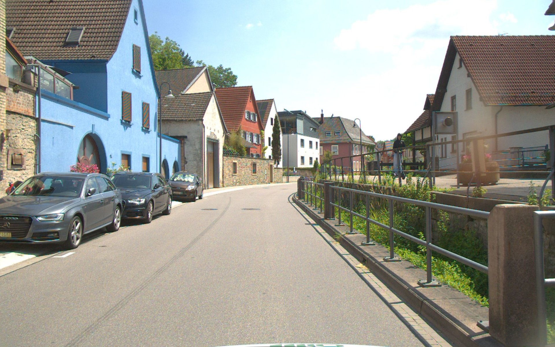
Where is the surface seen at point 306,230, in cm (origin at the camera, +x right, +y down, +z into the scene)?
(69, 157, 1297)

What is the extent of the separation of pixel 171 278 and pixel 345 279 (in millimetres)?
2573

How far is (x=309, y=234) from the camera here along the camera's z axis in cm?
1194

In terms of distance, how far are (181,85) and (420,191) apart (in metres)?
37.5

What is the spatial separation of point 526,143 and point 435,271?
24.3 m

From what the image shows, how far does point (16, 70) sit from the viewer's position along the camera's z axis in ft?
49.7

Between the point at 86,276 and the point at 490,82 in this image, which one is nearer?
the point at 86,276

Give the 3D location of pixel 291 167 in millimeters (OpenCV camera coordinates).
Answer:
(1591, -444, 76355)

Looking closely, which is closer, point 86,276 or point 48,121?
point 86,276

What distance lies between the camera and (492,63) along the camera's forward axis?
29812 millimetres

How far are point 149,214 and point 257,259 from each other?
21.7 ft

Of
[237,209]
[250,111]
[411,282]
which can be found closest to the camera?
[411,282]

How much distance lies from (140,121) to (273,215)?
43.8 feet

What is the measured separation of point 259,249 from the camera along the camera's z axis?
9.54 m

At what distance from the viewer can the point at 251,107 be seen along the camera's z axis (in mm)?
58890

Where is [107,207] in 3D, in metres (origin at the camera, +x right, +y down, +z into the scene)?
(-4.15, 0.83, 11.13)

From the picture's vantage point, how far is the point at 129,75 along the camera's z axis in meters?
25.4

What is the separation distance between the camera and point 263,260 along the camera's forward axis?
823cm

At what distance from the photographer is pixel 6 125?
13.0 meters

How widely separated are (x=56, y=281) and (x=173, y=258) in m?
2.25

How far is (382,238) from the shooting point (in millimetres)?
9605

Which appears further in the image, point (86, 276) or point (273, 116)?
point (273, 116)

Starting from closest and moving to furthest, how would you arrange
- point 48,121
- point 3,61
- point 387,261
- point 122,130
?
point 387,261 < point 3,61 < point 48,121 < point 122,130
